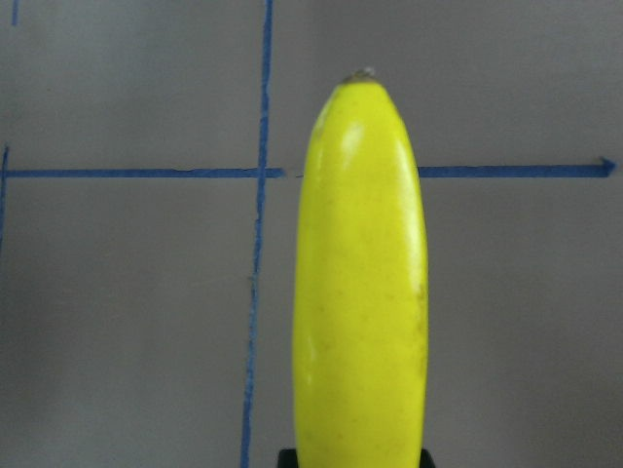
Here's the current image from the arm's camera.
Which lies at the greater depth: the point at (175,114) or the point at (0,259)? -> The point at (0,259)
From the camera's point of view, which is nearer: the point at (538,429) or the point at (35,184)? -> The point at (538,429)
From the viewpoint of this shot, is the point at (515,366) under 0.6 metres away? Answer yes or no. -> Yes
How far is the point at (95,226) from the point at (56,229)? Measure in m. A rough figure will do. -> 0.07 metres
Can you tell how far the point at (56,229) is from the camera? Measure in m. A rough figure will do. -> 0.57 metres
